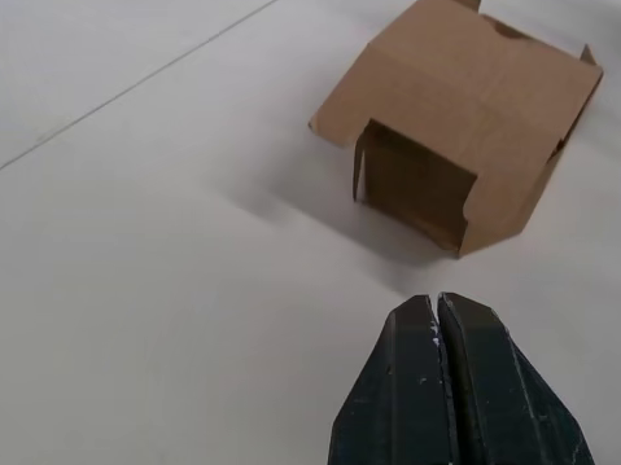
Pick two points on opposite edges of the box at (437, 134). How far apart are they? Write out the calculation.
Physical span ≈ 11.4 cm
Opposite edges: (396, 216), (496, 20)
Span in pixels = √((496 − 396)² + (216 − 20)²) = 220 px
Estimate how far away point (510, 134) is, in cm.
22.4
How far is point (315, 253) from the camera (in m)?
0.25
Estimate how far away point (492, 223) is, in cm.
21.5
